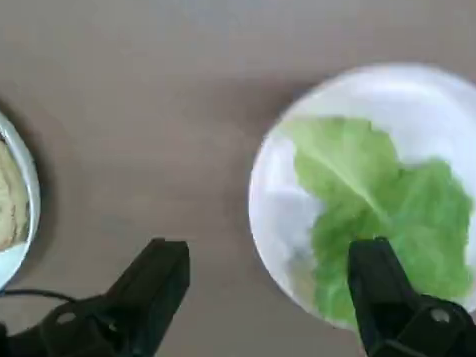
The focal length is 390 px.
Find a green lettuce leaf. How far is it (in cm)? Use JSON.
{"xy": [374, 196], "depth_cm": 24.7}
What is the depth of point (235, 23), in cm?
24.9
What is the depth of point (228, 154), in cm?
26.8
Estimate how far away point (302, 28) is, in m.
0.248
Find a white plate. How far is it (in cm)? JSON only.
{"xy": [434, 113], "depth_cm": 24.8}
